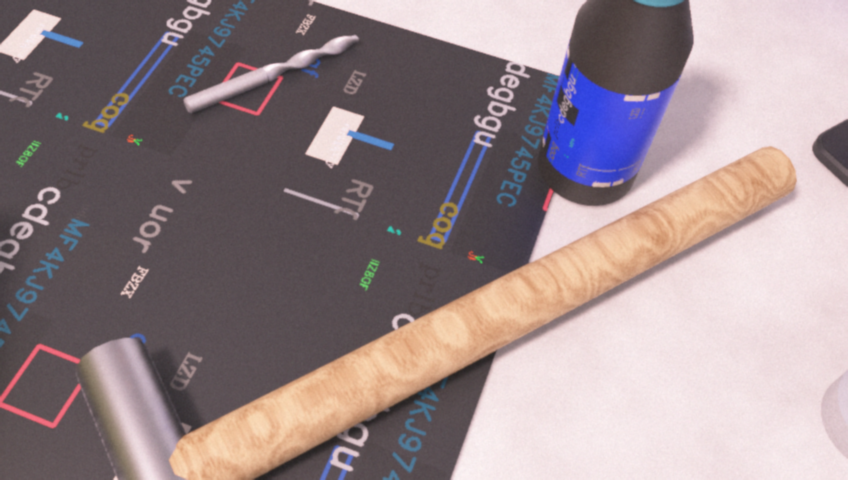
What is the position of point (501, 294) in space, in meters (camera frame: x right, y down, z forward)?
(0.030, 0.021, 0.329)

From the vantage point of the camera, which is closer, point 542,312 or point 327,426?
point 327,426

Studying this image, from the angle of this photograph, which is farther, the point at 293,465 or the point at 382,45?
the point at 382,45

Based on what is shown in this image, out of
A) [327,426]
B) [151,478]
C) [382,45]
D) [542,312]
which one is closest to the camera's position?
[151,478]

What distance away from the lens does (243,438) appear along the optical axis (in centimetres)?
29.2

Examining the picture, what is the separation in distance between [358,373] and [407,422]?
33 millimetres

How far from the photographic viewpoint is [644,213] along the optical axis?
357 mm

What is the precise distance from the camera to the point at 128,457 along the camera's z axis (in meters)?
0.287

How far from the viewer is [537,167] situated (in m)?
0.398

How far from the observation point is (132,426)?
291mm

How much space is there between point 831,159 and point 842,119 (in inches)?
1.49

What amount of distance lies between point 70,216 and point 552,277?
0.692 ft

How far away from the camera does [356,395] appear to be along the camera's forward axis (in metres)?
0.305

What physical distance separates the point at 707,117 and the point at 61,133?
0.316 metres

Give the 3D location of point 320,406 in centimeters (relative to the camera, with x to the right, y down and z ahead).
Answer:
(-3.7, 6.0, 30.1)

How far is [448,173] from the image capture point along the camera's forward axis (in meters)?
0.393

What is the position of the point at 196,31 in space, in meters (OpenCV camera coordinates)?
(-0.118, -0.108, 0.435)

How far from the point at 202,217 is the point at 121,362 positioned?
0.088m

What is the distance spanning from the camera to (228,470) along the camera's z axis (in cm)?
29.0

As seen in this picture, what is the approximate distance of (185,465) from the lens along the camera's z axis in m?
0.286

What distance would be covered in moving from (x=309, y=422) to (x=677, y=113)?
0.814ft

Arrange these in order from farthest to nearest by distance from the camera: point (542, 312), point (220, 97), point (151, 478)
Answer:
point (220, 97), point (542, 312), point (151, 478)

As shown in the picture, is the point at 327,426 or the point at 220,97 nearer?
the point at 327,426
